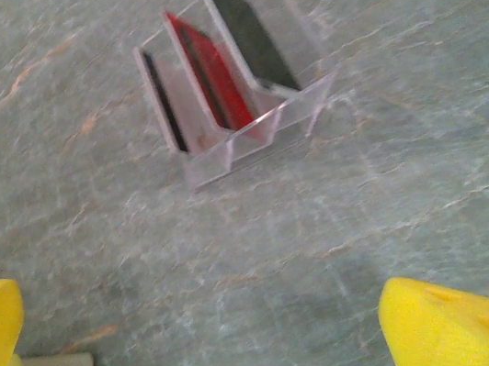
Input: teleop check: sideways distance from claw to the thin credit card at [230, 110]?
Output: Right by 19 millimetres.
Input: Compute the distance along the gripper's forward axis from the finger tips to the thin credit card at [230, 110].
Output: 146 millimetres.
